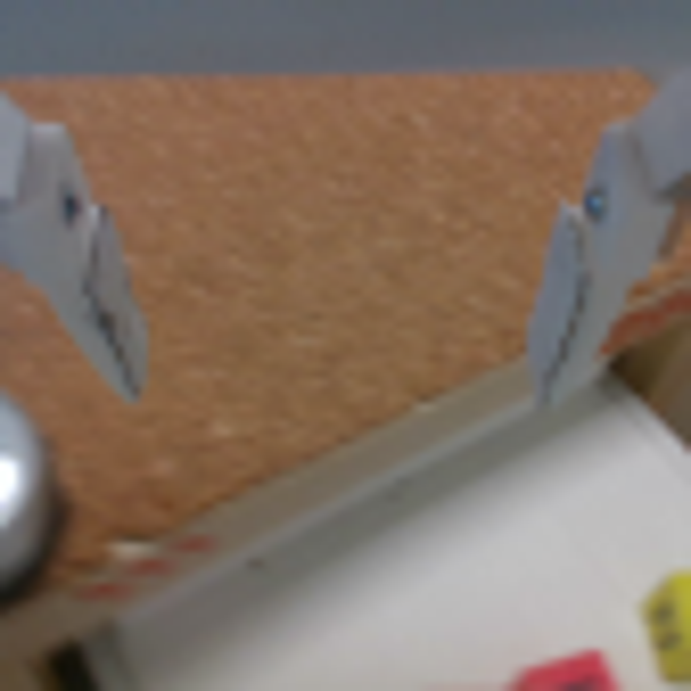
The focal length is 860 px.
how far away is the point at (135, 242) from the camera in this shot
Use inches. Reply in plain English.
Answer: Approximately 13.6 in.
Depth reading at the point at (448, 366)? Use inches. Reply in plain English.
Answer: The camera is 12.9 in from the point at (448, 366).
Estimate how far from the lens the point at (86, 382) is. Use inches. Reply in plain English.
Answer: Looks like 12.0 in.
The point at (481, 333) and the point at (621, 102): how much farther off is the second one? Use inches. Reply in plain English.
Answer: by 3.9 in
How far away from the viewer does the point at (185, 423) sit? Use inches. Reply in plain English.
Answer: Close to 11.8 in.
